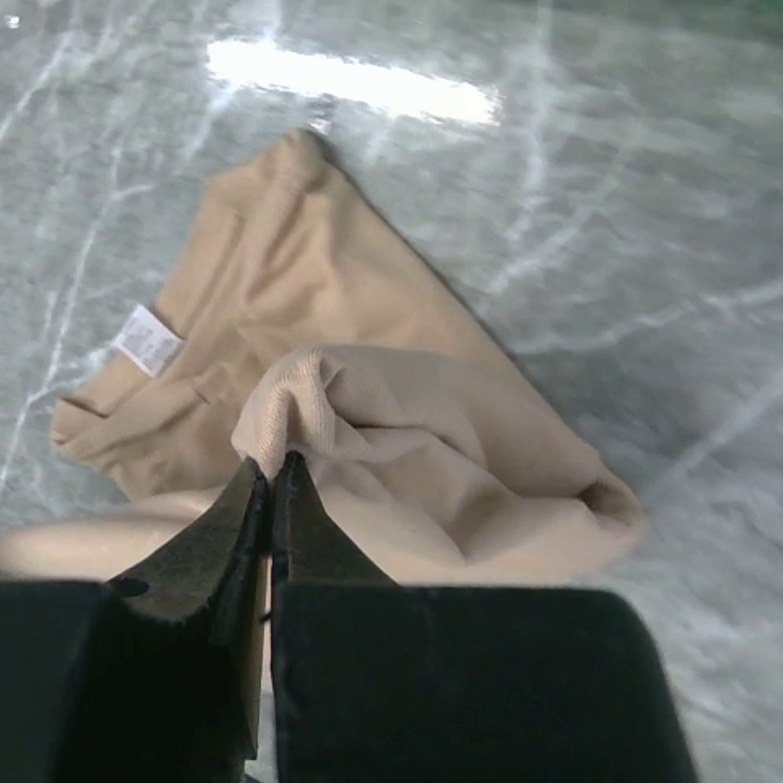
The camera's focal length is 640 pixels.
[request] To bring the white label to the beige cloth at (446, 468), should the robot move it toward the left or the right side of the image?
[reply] Right.
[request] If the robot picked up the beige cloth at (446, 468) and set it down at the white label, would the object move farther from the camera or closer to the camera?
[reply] Farther.
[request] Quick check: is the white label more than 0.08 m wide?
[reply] No.
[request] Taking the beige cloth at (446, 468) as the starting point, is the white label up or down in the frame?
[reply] Up.
